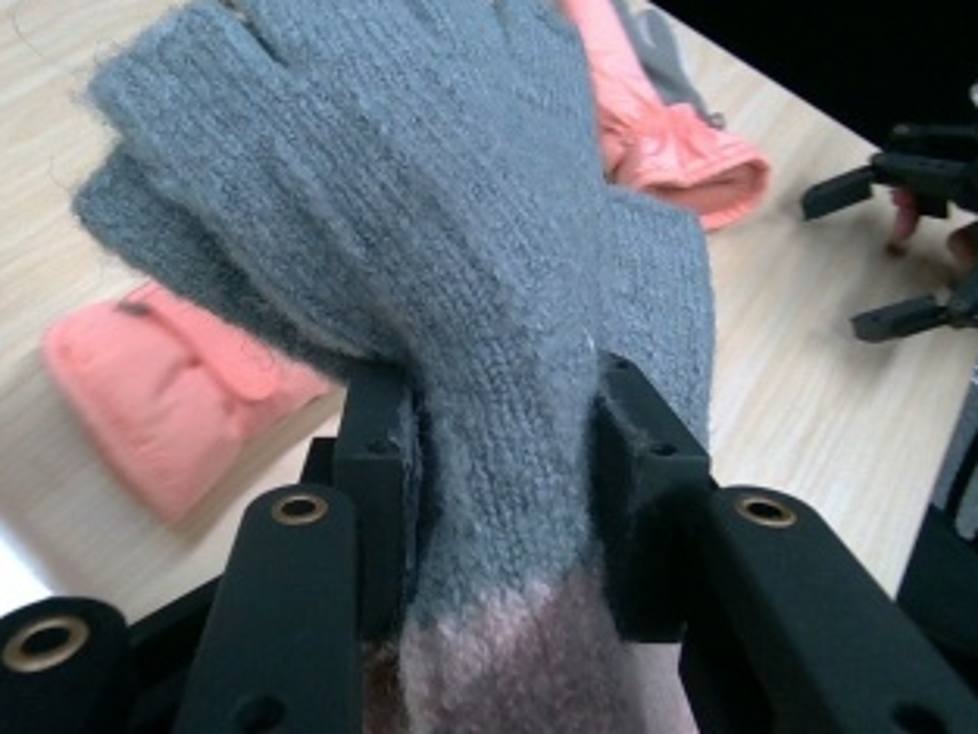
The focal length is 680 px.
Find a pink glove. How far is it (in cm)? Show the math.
Location: (176, 385)
Opposite edges: (113, 303), (240, 449)
Size in the image = √((240 − 113)² + (449 − 303)²) = 194 px
Actual size ≈ 7.8 cm
Depth = focal length × actual size ÷ size in the image = 680 × 7.8 ÷ 194 = 27.3 cm
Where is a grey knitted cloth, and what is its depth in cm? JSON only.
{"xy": [351, 188], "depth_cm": 8.8}
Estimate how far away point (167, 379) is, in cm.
25.7
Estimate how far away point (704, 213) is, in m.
0.408
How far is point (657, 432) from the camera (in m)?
0.082
